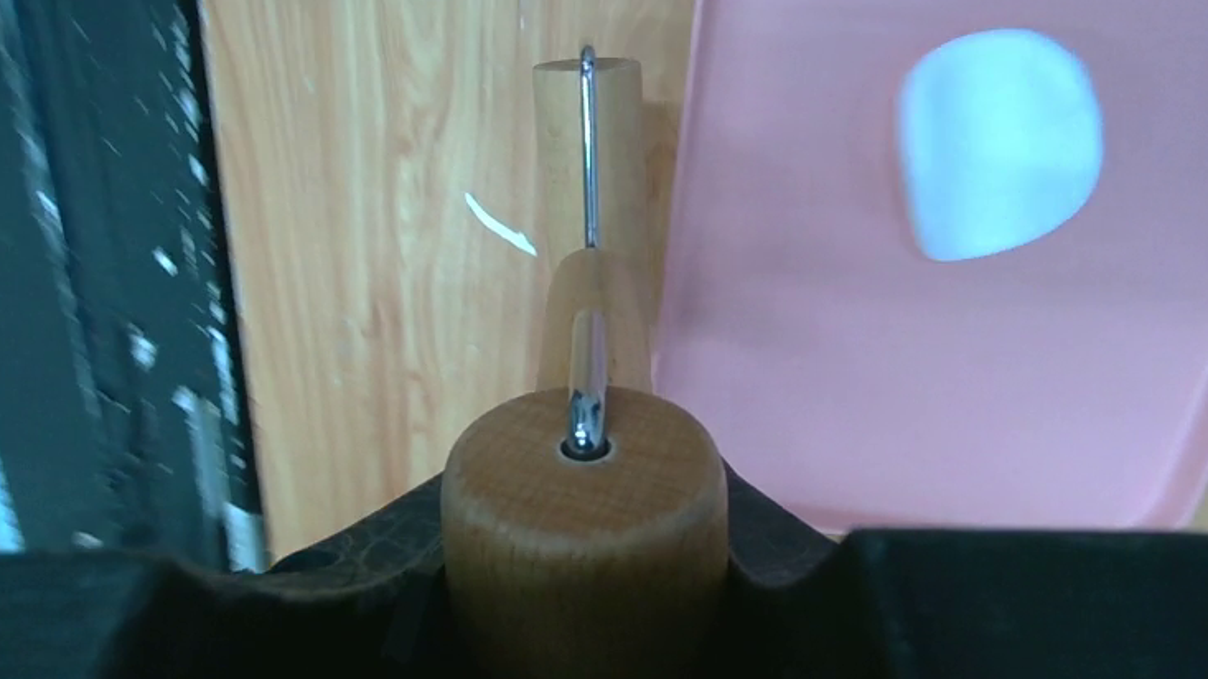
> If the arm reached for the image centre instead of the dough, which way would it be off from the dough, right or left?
Left
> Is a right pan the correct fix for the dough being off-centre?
Yes
